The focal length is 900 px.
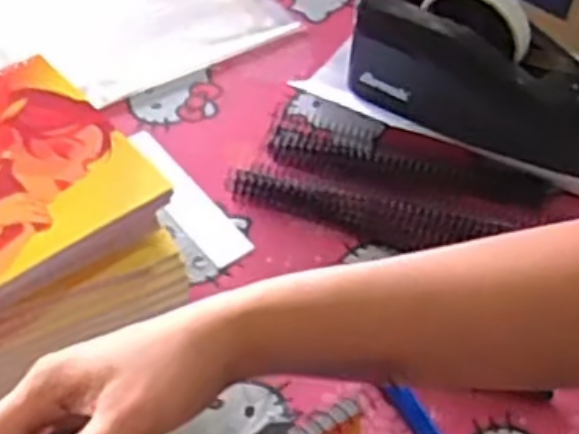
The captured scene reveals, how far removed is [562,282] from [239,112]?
374mm

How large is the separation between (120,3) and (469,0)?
0.316 metres

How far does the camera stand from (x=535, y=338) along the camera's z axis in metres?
0.395

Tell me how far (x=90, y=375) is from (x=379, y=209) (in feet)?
0.985

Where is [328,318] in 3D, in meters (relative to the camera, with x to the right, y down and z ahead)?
(0.017, 0.044, 0.388)

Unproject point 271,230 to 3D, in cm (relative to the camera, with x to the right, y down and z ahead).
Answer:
(-1.2, 0.9, 63.2)

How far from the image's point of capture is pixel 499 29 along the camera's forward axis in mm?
633

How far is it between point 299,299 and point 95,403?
92 mm

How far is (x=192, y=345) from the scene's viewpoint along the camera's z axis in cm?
37.0

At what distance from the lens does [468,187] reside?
0.666 metres

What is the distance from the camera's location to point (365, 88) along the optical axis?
0.709 meters

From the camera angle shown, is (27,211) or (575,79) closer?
(27,211)

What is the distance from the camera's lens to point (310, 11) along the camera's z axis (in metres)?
0.796

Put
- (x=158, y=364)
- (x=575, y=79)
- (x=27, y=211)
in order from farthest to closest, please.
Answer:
(x=575, y=79), (x=27, y=211), (x=158, y=364)

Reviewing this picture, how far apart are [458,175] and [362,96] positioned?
10.5 centimetres

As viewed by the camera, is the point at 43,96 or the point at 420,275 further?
the point at 43,96

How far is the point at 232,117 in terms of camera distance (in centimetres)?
70.5

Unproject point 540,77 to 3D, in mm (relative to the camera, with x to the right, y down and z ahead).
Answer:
(181, -101, 639)

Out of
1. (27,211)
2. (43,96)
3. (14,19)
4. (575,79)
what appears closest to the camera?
(27,211)

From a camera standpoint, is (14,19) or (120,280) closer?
(120,280)

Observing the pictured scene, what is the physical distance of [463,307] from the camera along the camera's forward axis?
393 mm

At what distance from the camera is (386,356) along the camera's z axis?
39.8cm

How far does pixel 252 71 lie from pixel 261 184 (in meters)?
0.144
